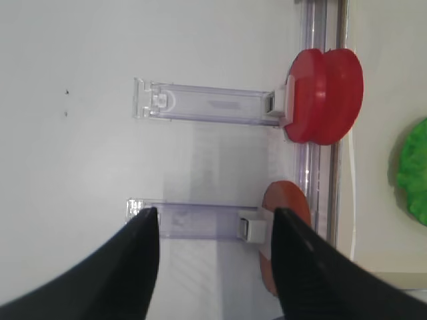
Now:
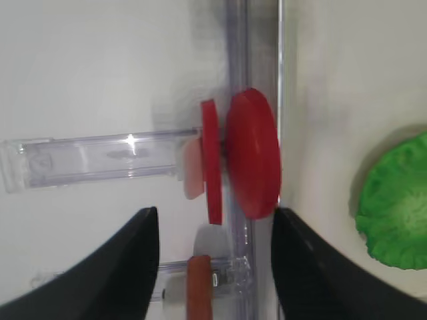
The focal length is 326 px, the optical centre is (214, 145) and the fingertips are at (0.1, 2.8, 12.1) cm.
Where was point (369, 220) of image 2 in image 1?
[407, 178]
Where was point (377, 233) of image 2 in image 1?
[413, 191]
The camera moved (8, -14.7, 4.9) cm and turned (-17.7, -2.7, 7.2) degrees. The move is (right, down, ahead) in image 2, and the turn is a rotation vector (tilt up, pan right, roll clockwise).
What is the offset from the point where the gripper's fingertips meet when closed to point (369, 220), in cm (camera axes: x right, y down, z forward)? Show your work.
In image 1: (407, 178)
Lens distortion: small
Corrected for the turn = (407, 178) rotated by (17.7, 2.7, -7.2) degrees = (431, 49)
Shift in y = 49 − 220 = -171 px
Pixels from centre = 49 − 145 = -96 px
Depth = (focal length × move down − pixels from centre × move ahead) / shift = (326 × (-14.7) − (-96) × 4.9) / (-171) = (-4792.2 − (-470.4)) / (-171) = -4321.8 / (-171) = 25.3 cm
Right of the camera = (x − centre x) × depth / focal length = (369 − 214) × 25.3 / 326 = 12.0 cm
Down from the camera = (y − centre y) × depth / focal length = (220 − 145) × 25.3 / 326 = 5.8 cm
Offset = (right, down, depth) − fingertips = (12.0, 5.8, 25.3) − (0.1, 2.8, 12.1) = (11.9, 3.0, 13.2) cm
Would closing now pinch that exact spot? no
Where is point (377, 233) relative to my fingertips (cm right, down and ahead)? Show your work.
In image 1: (413, 191)
Lens distortion: small
Corrected for the turn = (413, 191) rotated by (17.7, 2.7, -7.2) degrees = (436, 62)
Shift in y = 62 − 233 = -171 px
Pixels from centre = 62 − 145 = -83 px
Depth = (focal length × move down − pixels from centre × move ahead) / shift = (326 × (-14.7) − (-83) × 4.9) / (-171) = (-4792.2 − (-406.7)) / (-171) = -4385.5 / (-171) = 25.6 cm
Right of the camera = (x − centre x) × depth / focal length = (377 − 214) × 25.6 / 326 = 12.8 cm
Down from the camera = (y − centre y) × depth / focal length = (233 − 145) × 25.6 / 326 = 6.9 cm
Offset = (right, down, depth) − fingertips = (12.8, 6.9, 25.6) − (0.1, 2.8, 12.1) = (12.7, 4.1, 13.5) cm
Would closing now pinch that exact spot? no
